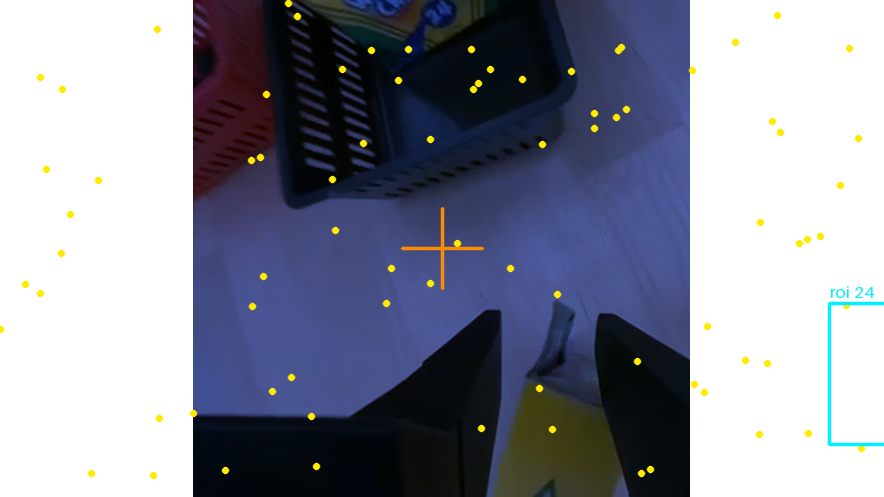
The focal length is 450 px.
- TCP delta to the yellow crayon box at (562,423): 1.3 centimeters to the right / 6.6 centimeters down / 4.4 centimeters forward
